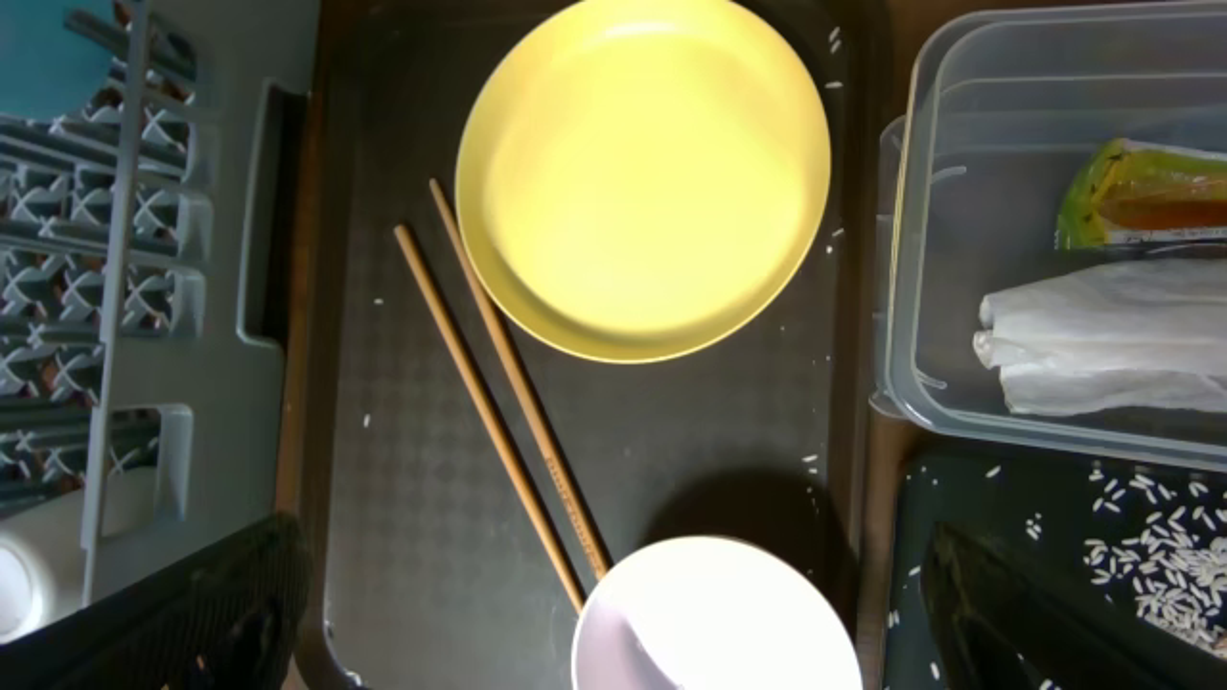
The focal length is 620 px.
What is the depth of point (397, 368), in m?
0.35
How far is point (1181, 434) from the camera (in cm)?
25.2
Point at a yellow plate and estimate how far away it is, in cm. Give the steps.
Pixel: (645, 163)
Edge pixels: (457, 181), (827, 181)
Size in the image = 827 - 457 = 370 px
Actual size ≈ 18.5 cm
Depth = focal length * actual size / size in the image = 620 * 18.5 / 370 = 31.0 cm
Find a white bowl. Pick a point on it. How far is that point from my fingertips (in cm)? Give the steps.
Where the fingertips would meet: at (606, 570), depth ≈ 9.5 cm
White bowl: at (704, 620), depth ≈ 29.9 cm
Forward = object depth - fingertip depth = 29.9 - 9.5 = 20.4 cm
Right of the fingertips ≈ 4.7 cm
Down from the fingertips ≈ 9.9 cm
Total distance = sqrt(forward^2 + right^2 + down^2) = sqrt(20.4^2 + 4.7^2 + 9.9^2) = 23.2 cm
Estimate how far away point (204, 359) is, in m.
0.33
